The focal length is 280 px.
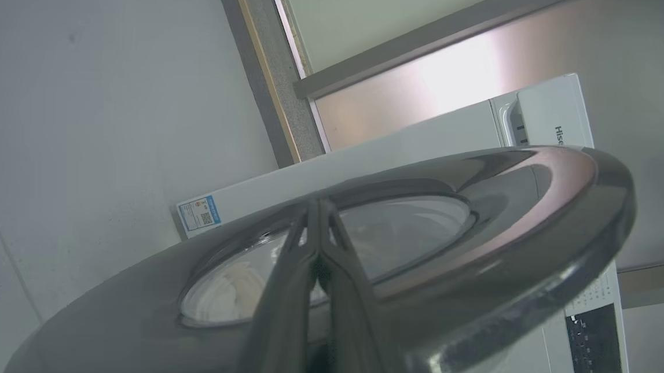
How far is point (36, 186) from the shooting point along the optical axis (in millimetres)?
465

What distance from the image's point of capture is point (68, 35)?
0.554 m

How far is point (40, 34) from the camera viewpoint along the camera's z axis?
1.637 ft

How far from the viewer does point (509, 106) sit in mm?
450

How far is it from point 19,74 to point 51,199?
0.235 metres

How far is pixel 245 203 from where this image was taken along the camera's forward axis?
563 millimetres

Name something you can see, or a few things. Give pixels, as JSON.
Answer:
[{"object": "blue label", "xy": [200, 213]}]

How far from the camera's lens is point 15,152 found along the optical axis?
44.1 centimetres

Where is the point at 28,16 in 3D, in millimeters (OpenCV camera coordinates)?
(-584, -327, 479)

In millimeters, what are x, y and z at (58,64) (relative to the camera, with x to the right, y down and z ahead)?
(-559, -249, 529)

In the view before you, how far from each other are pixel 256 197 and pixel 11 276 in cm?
40.4

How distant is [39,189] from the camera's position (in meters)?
0.469

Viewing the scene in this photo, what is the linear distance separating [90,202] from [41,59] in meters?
0.293

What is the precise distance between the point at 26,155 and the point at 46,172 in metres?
0.042

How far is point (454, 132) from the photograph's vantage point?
0.459 metres
